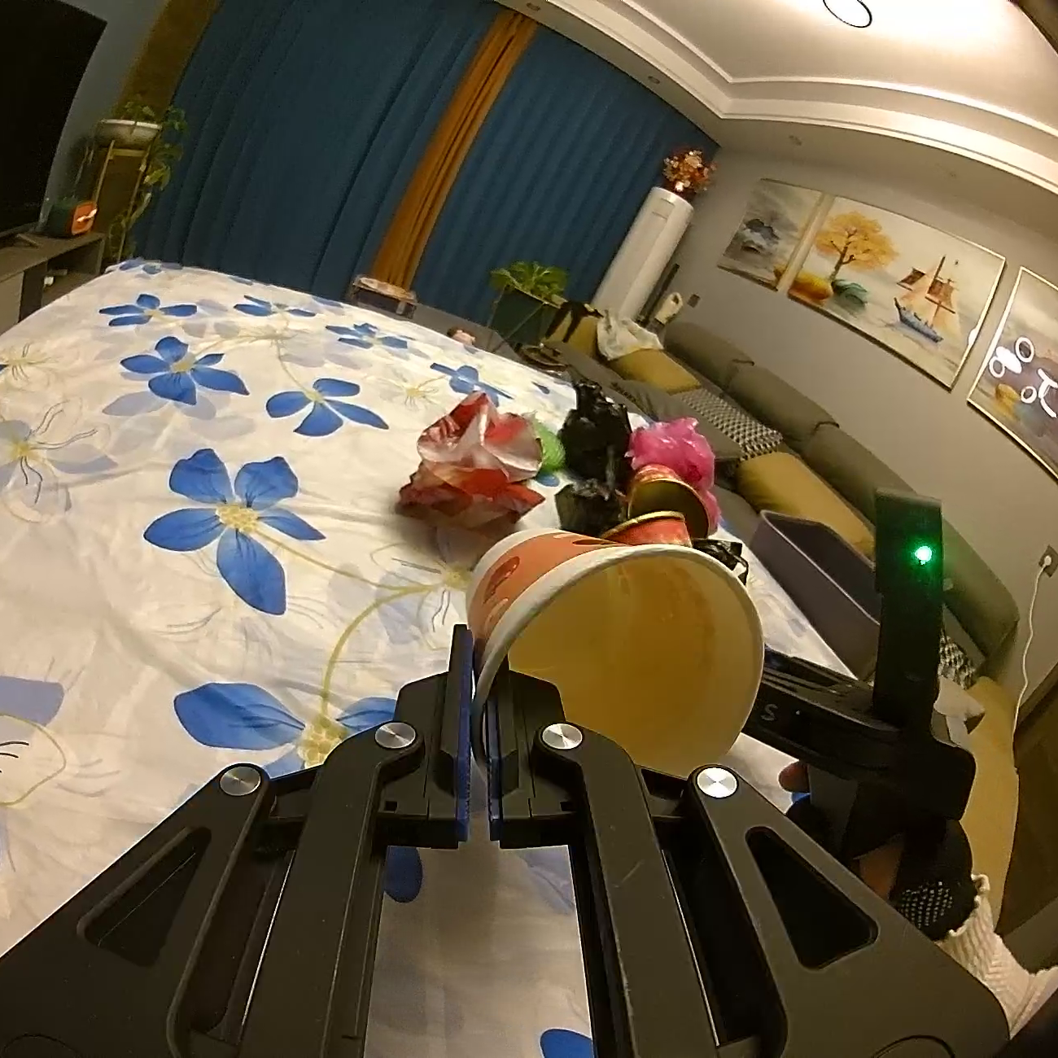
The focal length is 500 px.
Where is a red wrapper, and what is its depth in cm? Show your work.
Position in the image: (478, 456)
Edge pixels: (418, 443), (523, 481)
Span in the image = √((523 − 418)² + (481 − 443)²) = 112 px
Actual span ≈ 6.3 cm
Distance from the camera = focal length × actual span / span in the image = 500 × 6.3 / 112 = 28.1 cm
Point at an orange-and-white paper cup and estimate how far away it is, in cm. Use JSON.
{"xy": [645, 637], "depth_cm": 14.5}
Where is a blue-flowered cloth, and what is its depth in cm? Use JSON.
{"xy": [129, 560], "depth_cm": 17.4}
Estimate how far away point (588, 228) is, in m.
3.072
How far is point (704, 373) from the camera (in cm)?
259.1
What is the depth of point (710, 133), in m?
2.640
